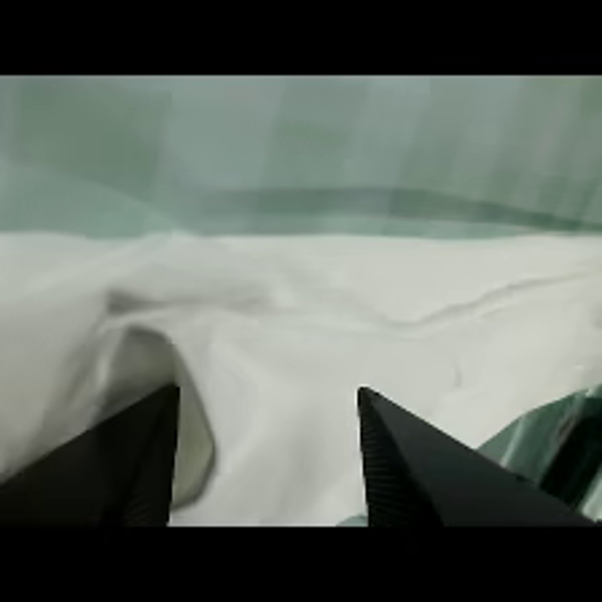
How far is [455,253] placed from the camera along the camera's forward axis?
32.1cm

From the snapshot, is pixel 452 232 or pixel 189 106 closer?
pixel 189 106

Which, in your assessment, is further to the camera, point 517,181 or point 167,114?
point 517,181

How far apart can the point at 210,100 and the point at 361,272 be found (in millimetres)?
110

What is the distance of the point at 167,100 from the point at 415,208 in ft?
0.457

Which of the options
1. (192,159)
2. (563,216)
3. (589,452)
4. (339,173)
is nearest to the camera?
(192,159)

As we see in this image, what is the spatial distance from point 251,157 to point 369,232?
0.076m

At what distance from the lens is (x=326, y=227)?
236 millimetres

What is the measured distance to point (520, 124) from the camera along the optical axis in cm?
31.7

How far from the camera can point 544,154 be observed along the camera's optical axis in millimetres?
351

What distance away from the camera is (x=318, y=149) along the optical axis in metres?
0.219

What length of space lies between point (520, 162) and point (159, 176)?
227mm

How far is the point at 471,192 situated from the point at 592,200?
0.178 meters

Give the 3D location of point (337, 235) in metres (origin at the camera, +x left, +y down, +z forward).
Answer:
(-0.021, -0.029, 0.243)

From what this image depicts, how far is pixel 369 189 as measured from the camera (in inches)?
9.71

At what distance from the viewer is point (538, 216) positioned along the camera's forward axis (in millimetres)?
380

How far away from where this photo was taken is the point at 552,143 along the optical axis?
352 mm

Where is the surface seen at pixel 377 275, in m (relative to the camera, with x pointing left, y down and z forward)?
(-0.041, -0.015, 0.275)

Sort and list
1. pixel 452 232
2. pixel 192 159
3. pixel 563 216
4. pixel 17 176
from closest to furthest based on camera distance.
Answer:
pixel 17 176 < pixel 192 159 < pixel 452 232 < pixel 563 216

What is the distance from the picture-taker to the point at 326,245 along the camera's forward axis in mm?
241

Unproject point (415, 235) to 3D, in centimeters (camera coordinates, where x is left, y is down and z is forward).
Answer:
(-5.9, -3.4, 28.5)

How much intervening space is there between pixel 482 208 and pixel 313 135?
5.57 inches
